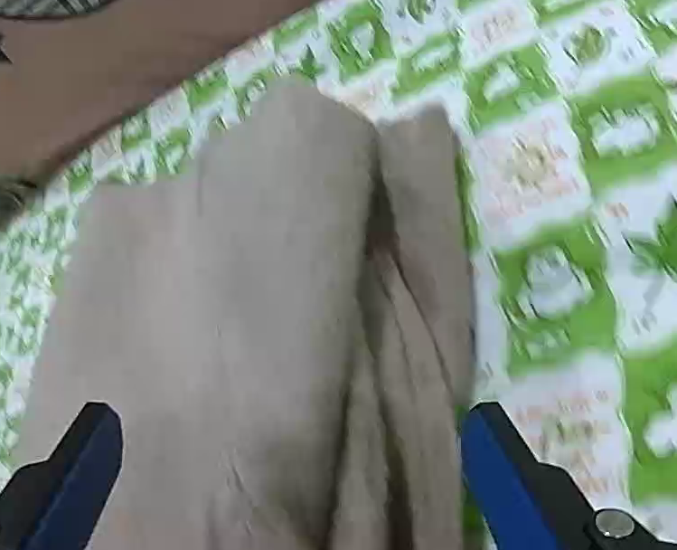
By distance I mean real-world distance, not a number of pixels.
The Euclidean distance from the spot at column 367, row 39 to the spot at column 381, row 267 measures 16.8 centimeters.
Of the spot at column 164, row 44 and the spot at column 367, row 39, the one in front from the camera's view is the spot at column 367, row 39.
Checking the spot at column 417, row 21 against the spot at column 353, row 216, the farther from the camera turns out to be the spot at column 417, row 21.
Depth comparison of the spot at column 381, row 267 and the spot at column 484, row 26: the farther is the spot at column 484, row 26.
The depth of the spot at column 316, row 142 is 19.2 centimeters.
